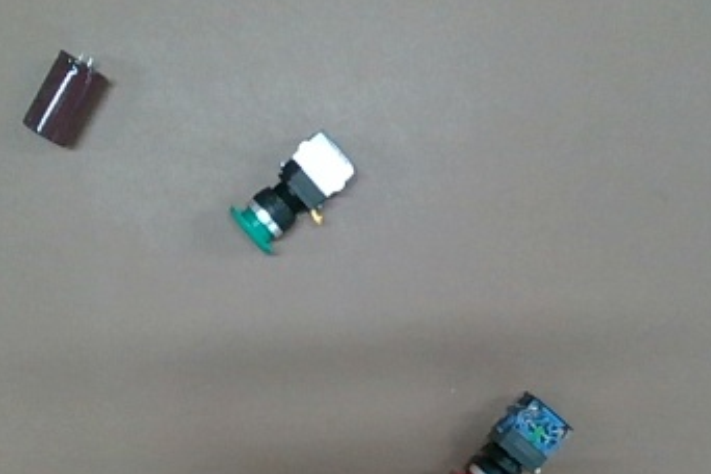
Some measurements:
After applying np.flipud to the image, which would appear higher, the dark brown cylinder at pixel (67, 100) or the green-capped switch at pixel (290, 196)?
The green-capped switch
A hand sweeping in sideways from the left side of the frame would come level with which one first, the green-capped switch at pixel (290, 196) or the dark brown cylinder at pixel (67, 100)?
The dark brown cylinder
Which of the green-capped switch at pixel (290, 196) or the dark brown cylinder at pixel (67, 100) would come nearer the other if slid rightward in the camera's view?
The dark brown cylinder
